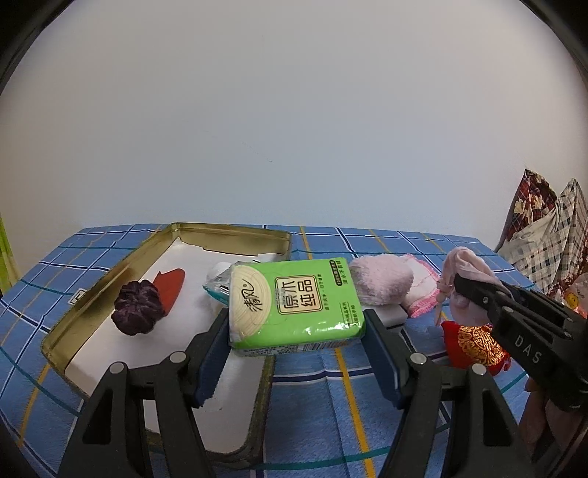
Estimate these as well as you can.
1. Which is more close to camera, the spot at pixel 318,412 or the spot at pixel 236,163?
I'd say the spot at pixel 318,412.
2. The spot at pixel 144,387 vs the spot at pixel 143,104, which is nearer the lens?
Pretty sure it's the spot at pixel 144,387.
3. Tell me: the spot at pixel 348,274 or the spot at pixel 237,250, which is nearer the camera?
The spot at pixel 348,274 is closer to the camera.
